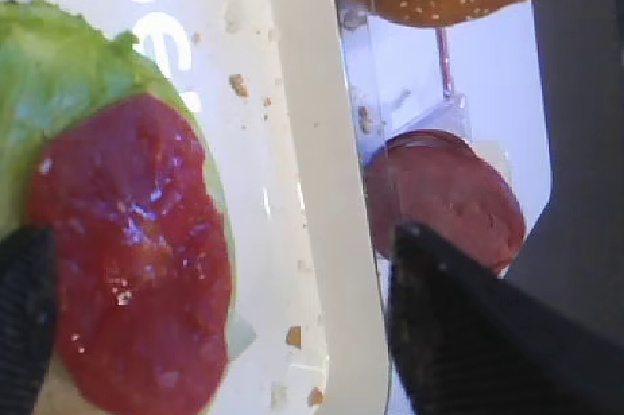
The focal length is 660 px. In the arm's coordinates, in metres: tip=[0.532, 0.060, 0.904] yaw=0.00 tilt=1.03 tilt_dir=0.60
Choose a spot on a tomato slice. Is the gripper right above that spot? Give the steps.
Tomato slice: pixel (119, 190)
Where the gripper would land: (104, 263)
Gap right in the image ≈ 0.005 m
Gap up in the image ≈ 0.015 m
Image right, in the arm's axes = (cos(yaw), sin(yaw)) = (cos(0.00), sin(0.00)) = (1.000, 0.000)
Image up, in the arm's axes = (-sin(yaw), cos(yaw)) = (0.000, 1.000)
Move = gap right * image right + gap up * image up = 0.005 * (1.000, 0.000) + 0.015 * (0.000, 1.000) = (0.005, 0.015) m
Target = tip + move = (0.532, 0.060) + (0.005, 0.015) = (0.537, 0.075) m
Distance to move = sqrt(0.005^2 + 0.015^2) = 0.016 m
Lined up (within 0.02 m)? 0.016 < 0.02, so yes
